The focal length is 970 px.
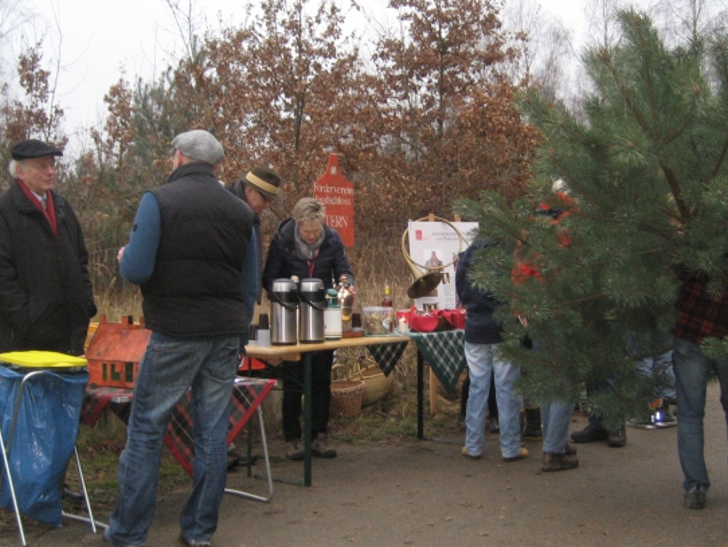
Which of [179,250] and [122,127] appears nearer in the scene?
[179,250]

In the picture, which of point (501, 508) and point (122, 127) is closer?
point (501, 508)

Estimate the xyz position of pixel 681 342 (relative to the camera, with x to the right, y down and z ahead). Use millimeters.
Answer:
(1793, 387, 5414)

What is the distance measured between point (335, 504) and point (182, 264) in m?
1.95

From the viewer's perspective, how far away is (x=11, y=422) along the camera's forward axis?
4856mm

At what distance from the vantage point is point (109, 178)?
12.8 meters

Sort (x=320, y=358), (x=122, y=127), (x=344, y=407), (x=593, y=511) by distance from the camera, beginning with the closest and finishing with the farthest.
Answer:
(x=593, y=511) < (x=320, y=358) < (x=344, y=407) < (x=122, y=127)

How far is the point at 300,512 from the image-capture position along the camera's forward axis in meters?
5.58

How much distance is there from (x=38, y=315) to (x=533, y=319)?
268 centimetres

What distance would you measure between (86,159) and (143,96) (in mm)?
5983

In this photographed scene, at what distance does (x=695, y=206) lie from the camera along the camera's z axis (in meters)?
4.94

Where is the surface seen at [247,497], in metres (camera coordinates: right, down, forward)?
(-0.70, 1.36, 5.91)

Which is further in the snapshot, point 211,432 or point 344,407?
point 344,407

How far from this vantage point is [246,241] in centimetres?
487

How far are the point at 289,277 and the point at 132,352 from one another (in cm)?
159

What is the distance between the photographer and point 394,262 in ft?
43.7

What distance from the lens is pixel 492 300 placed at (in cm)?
670

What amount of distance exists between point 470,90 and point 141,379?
38.6 feet

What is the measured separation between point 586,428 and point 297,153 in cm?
595

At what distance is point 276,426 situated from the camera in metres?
7.99

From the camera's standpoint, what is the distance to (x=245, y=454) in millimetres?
7047

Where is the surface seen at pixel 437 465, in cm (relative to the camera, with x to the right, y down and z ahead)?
(52, 136, 687)

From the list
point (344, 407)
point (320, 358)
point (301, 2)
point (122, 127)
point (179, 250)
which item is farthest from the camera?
point (122, 127)
